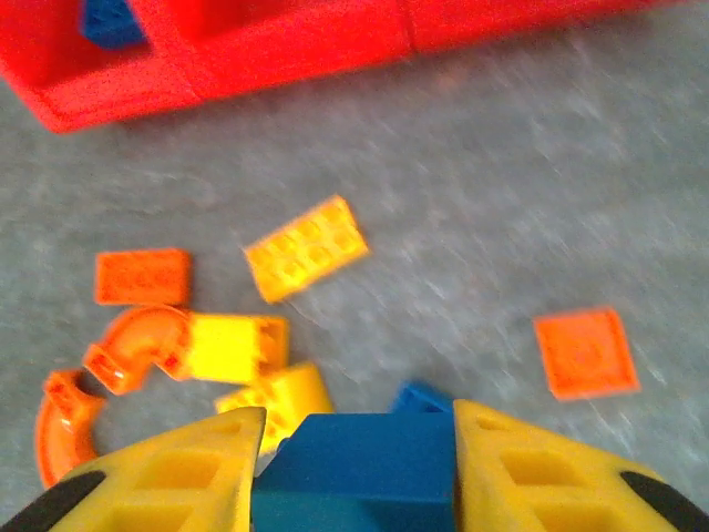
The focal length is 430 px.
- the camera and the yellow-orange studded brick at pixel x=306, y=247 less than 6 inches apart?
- no
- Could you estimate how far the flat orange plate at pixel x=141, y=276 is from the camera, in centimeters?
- about 26.4 centimeters
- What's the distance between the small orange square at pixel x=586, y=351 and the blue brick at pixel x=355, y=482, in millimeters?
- about 140 millimeters
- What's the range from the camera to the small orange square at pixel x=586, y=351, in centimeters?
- about 18.0 centimeters
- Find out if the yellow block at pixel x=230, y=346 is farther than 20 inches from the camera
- no
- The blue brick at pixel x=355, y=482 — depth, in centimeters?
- about 7.8 centimeters
